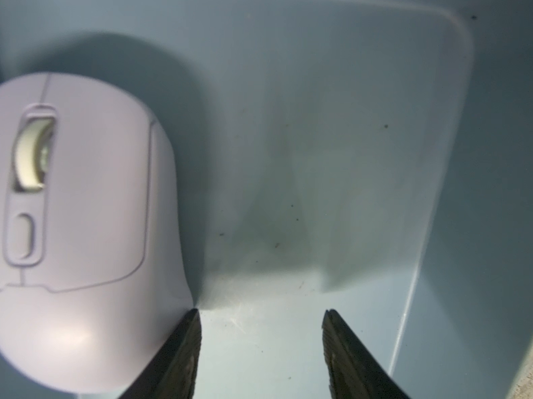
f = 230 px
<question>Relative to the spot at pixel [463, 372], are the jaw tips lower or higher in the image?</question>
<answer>higher</answer>
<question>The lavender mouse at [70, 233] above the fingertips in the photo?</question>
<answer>yep</answer>
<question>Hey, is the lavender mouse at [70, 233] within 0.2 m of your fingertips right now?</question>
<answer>yep</answer>
